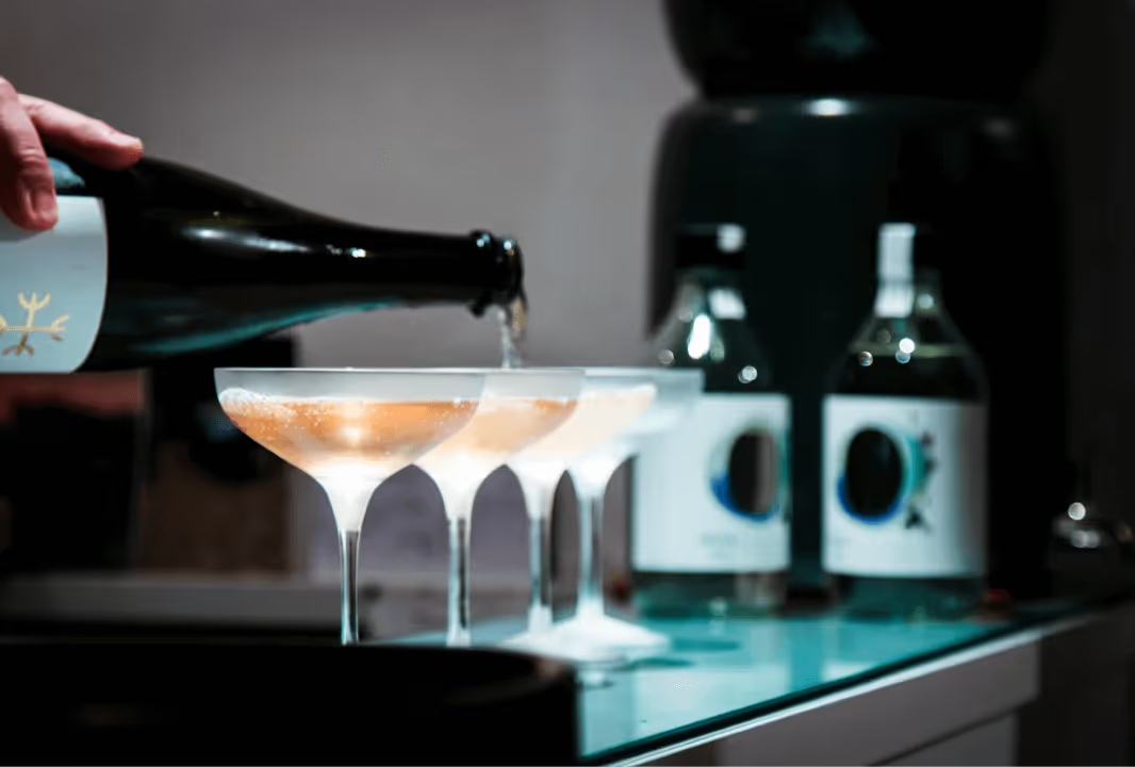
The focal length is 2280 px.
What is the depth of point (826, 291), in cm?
137.9
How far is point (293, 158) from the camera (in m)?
1.631
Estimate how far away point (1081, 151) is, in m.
1.476
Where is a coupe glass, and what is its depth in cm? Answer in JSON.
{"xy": [555, 459], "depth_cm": 115.3}
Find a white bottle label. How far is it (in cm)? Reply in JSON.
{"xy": [905, 487], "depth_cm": 127.0}
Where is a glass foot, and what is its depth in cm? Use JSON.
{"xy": [592, 641], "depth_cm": 113.0}
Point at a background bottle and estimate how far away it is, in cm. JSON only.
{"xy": [712, 456], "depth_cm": 126.2}
